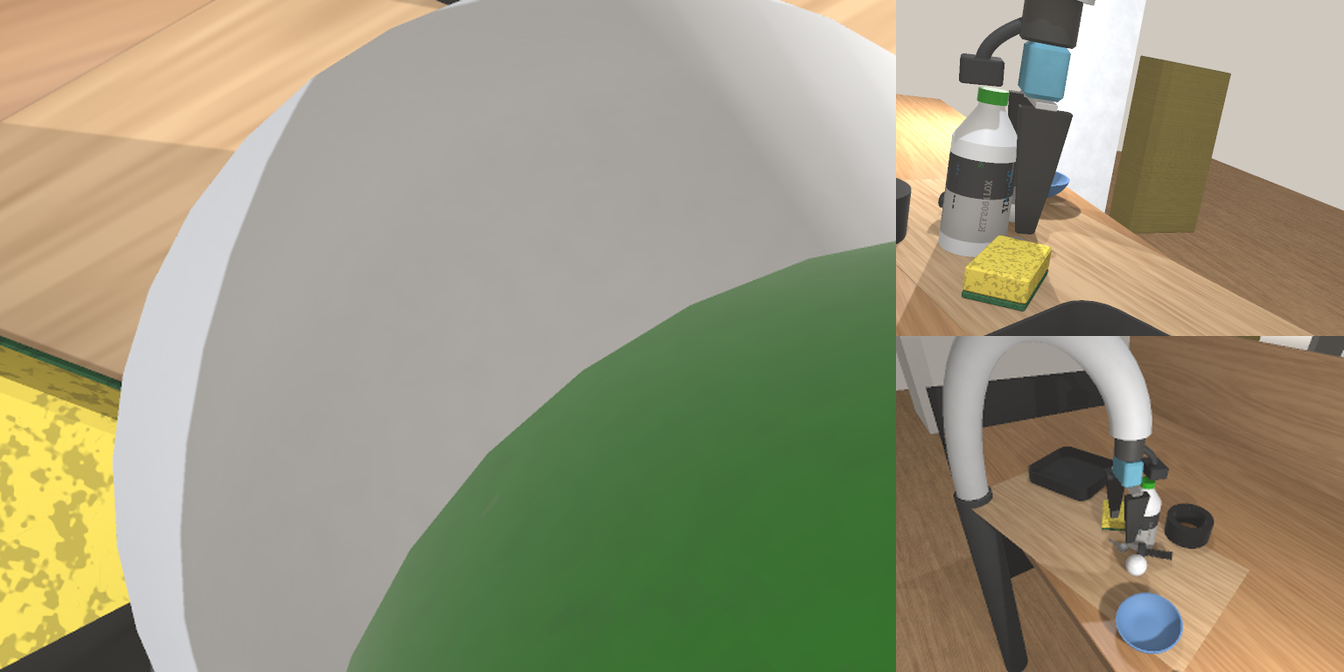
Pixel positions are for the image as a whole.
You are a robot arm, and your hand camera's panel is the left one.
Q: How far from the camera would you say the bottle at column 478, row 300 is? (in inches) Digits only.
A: 1.1
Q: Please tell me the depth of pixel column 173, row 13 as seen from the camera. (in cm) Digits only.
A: 16.2
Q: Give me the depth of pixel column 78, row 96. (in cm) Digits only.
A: 16.3
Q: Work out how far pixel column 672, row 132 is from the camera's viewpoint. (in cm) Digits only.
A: 3.1
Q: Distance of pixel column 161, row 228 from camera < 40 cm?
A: yes
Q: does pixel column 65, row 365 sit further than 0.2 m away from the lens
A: no
